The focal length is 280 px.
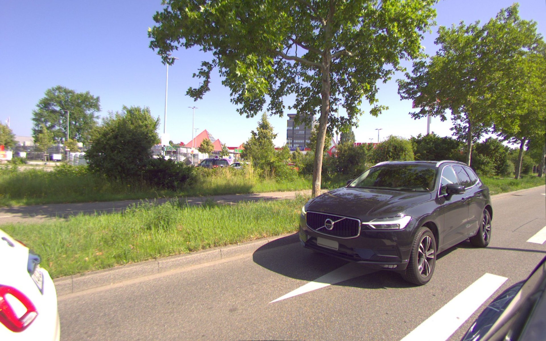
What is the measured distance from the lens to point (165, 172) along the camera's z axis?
43.0 feet

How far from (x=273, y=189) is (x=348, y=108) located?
668 cm

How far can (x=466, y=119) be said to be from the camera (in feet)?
60.2

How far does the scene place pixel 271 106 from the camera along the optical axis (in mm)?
11300

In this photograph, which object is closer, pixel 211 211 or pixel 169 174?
pixel 211 211

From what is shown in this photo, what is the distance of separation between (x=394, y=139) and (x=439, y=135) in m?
11.5

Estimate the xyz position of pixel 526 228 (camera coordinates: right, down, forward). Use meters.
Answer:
(6.51, 1.48, 7.16)

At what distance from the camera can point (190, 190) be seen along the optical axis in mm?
13098

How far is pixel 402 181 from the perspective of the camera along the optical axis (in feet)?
18.9

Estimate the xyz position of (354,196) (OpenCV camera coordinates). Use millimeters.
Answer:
(1217, 406, 4026)

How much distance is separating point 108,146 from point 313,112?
29.9 feet

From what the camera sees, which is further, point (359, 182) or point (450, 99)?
point (450, 99)

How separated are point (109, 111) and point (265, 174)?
8.99 meters

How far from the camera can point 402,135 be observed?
25.0 meters

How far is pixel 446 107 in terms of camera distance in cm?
1755

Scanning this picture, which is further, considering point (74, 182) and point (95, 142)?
point (95, 142)

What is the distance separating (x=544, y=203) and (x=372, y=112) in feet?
28.7

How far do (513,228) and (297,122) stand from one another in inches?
326

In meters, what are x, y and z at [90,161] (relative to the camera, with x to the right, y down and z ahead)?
(-7.79, -0.24, 12.31)

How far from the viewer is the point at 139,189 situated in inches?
490

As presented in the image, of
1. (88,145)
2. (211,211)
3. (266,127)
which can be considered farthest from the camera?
(266,127)

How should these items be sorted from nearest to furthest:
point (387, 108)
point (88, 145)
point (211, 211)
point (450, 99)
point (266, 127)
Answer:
1. point (211, 211)
2. point (387, 108)
3. point (88, 145)
4. point (450, 99)
5. point (266, 127)

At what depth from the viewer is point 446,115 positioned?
20805 millimetres
